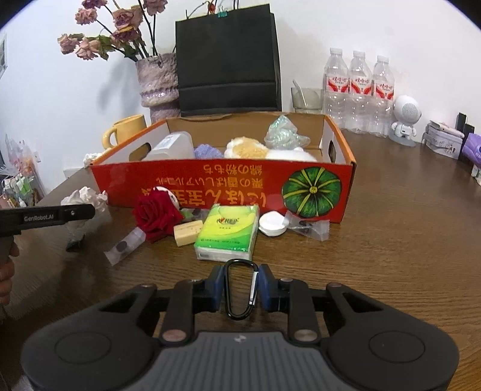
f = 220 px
- Which one is more distant from the lens: the black carabiner or the white cap?
A: the black carabiner
B: the white cap
- B
- Say the depth of the small pale block.
A: 219 mm
B: 111 mm
C: 848 mm
D: 431 mm
- A
- From the camera, how far is the green tissue pack?
A: 137 mm
B: 94 mm
C: 201 mm
D: 293 mm
- C
- What's the actual width across the white cap?
A: 41 mm
B: 29 mm
- B
